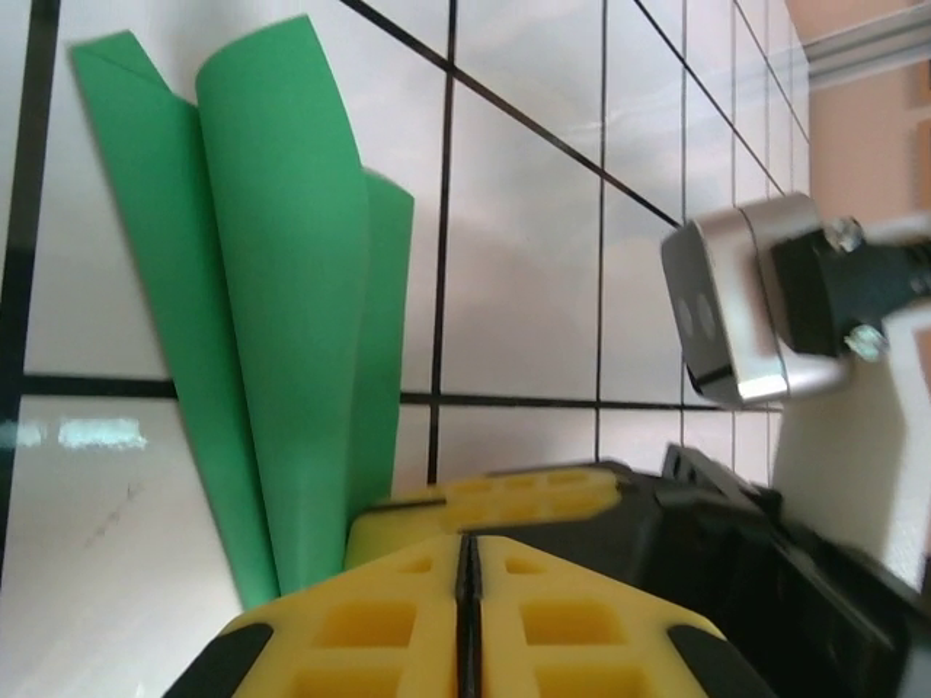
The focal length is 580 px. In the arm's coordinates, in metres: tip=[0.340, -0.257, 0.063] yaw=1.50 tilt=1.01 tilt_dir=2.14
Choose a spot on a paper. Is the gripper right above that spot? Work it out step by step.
Paper: at (278, 291)
Spot straight below the gripper: (311, 524)
Offset right in the picture ≈ -0.011 m
Offset up in the picture ≈ 0.047 m
Picture right, in the arm's axes = (cos(yaw), sin(yaw)) = (cos(1.50), sin(1.50)) = (0.071, 0.997)
Picture up, in the arm's axes = (-sin(yaw), cos(yaw)) = (-0.997, 0.071)
Move = offset right * picture right + offset up * picture up = -0.011 * (0.071, 0.997) + 0.047 * (-0.997, 0.071) = (-0.048, -0.008) m
New position = tip + move = (0.340, -0.257) + (-0.048, -0.008) = (0.292, -0.265) m
Distance to move = sqrt((-0.048)^2 + (-0.008)^2) = 0.049 m
Lined up (within 0.02 m)? 0.049 >= 0.02, so no
